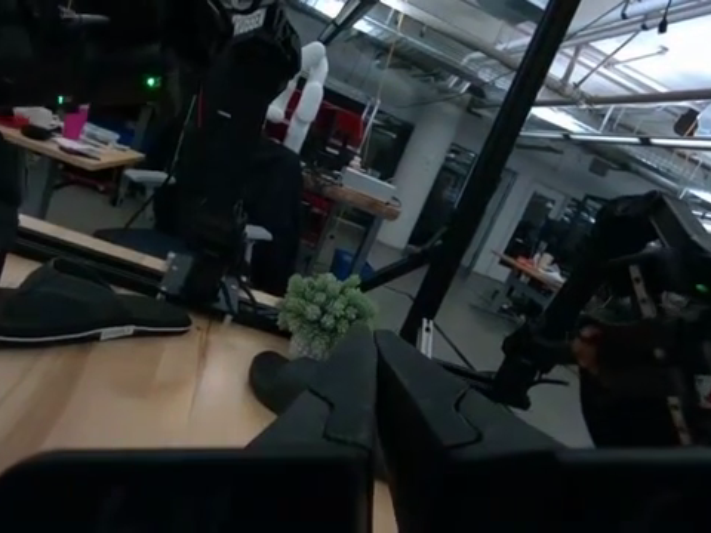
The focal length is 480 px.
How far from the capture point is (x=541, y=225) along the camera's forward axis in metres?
5.34

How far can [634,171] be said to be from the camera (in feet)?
17.31

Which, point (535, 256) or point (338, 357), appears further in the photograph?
point (535, 256)

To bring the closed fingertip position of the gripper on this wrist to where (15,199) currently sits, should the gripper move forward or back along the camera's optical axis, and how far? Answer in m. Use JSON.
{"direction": "forward", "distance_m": 0.172}

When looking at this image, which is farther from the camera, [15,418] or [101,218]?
[101,218]

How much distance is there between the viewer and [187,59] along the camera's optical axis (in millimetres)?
349

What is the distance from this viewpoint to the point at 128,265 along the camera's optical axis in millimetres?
775

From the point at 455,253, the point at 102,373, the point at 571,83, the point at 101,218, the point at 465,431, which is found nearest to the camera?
the point at 465,431

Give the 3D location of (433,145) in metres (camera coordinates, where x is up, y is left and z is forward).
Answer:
(1.334, -0.851, 5.372)

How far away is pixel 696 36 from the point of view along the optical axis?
3.71m

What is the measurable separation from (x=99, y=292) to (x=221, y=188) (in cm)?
22.5

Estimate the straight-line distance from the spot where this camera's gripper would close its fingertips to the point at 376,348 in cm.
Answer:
1.7

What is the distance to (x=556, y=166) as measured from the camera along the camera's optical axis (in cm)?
532.7

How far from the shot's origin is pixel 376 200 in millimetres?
2626

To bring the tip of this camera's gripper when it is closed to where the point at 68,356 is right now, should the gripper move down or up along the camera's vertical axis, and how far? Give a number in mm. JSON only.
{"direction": "down", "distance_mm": 77}

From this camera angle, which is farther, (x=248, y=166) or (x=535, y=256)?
(x=535, y=256)

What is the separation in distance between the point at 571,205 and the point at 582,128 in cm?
82.2

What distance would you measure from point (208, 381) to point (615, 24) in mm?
4237

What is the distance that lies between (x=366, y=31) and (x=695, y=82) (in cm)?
306.1

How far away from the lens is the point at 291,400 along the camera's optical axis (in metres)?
0.56

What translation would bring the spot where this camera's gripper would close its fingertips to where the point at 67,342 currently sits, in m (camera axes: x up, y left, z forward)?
(-0.066, 0.328, 0.408)

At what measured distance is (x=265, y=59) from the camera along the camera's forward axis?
0.60 meters

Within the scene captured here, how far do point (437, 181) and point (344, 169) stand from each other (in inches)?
116.53

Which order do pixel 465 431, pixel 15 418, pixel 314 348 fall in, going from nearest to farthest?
pixel 465 431, pixel 15 418, pixel 314 348

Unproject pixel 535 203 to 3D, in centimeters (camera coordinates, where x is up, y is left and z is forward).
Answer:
(68.8, -196.1, 536.5)

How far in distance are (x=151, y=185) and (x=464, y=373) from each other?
1.74 metres

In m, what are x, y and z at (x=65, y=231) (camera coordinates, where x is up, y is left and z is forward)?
(0.063, 0.523, 0.832)
